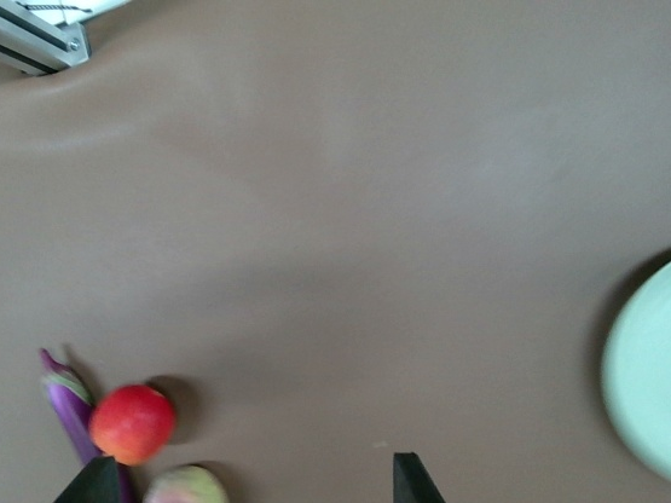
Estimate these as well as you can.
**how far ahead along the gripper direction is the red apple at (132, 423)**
28.8 cm

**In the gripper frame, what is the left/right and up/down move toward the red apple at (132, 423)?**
13.9 cm left and 10.4 cm down

